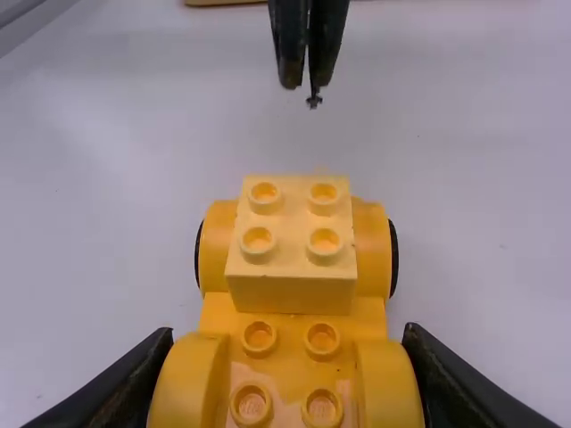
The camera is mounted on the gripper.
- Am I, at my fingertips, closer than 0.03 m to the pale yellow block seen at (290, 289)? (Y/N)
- Y
